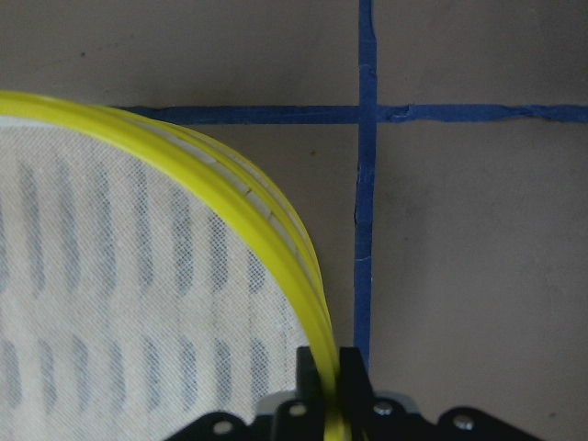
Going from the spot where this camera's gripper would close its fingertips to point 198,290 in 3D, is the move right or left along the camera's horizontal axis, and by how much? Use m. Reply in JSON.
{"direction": "left", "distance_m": 0.050}

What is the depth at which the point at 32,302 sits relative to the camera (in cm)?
17.2

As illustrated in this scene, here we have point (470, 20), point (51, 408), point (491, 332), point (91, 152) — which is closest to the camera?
point (91, 152)

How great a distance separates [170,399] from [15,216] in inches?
3.73

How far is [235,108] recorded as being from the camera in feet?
0.786

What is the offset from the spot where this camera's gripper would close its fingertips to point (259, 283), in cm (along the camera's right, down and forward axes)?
(-2.6, -3.4, 0.2)

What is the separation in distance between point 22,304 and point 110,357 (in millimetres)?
41

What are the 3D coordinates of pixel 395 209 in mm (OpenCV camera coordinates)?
(58, -7, 249)

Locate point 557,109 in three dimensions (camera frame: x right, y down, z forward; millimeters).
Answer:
(148, -63, 241)

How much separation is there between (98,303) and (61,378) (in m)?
0.039

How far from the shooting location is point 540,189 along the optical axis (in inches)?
9.75

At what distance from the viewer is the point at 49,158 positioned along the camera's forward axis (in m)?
0.158

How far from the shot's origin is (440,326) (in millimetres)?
260

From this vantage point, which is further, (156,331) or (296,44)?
(296,44)

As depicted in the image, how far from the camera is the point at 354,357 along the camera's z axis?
0.484 ft

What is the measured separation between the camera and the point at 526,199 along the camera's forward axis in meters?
0.249

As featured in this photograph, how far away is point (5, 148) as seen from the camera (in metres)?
0.156

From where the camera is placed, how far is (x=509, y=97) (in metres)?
0.239

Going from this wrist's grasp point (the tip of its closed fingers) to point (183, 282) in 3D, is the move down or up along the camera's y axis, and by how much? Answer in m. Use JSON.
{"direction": "up", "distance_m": 0.033}

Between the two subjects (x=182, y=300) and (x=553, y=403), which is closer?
(x=182, y=300)

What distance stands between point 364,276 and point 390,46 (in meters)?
0.131

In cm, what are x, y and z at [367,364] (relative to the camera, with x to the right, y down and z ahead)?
(4.4, 8.9, 26.4)

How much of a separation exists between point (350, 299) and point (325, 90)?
0.123 m

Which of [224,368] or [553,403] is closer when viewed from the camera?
[224,368]

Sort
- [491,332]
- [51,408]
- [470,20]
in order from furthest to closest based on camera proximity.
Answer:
[491,332] > [470,20] > [51,408]

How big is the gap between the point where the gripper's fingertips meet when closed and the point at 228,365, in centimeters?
4.0

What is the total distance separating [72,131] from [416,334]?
21.4cm
